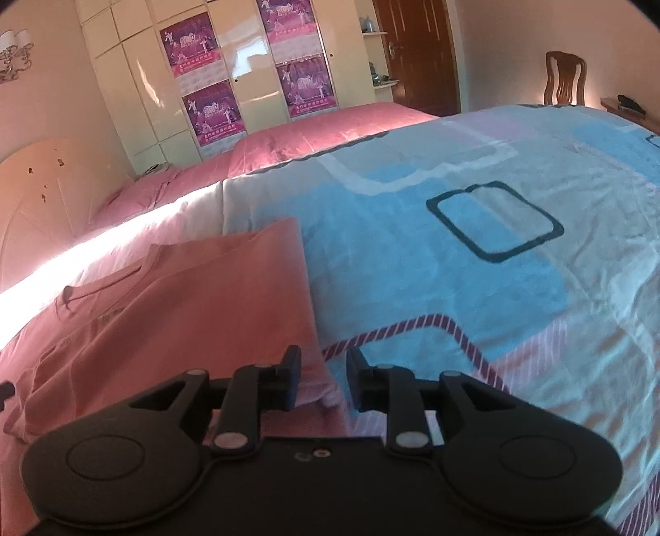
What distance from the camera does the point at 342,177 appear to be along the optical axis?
37.3 centimetres

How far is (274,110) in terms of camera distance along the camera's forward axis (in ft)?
7.006

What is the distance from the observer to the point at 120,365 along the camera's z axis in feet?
0.643

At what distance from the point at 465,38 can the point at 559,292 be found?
350.4cm

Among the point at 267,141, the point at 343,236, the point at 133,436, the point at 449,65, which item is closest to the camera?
the point at 133,436

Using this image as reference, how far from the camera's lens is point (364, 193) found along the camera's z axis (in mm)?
328

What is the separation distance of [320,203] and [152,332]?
0.221 m

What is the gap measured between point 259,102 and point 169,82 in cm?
74.3

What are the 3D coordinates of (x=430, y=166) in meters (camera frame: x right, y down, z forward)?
(0.132, -0.145, 0.345)

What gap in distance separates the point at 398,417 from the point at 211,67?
2.520m

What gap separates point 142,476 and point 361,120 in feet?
5.271

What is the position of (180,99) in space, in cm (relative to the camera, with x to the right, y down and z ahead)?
(-108.4, -140.2, 185.7)

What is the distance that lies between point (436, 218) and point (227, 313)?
19.8 centimetres

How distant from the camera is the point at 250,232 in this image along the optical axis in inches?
12.60

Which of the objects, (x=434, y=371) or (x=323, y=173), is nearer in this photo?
(x=434, y=371)

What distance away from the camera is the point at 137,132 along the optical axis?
1893 millimetres

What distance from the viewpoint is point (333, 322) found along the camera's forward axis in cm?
21.2

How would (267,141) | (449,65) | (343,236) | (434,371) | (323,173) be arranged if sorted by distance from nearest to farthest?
(434,371) < (343,236) < (323,173) < (267,141) < (449,65)

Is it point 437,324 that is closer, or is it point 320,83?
point 437,324

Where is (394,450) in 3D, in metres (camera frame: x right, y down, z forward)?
(0.014, 0.033, 0.055)

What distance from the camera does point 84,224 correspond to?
1.310 metres

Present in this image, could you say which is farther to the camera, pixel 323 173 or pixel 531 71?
pixel 531 71

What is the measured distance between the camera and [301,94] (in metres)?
2.104
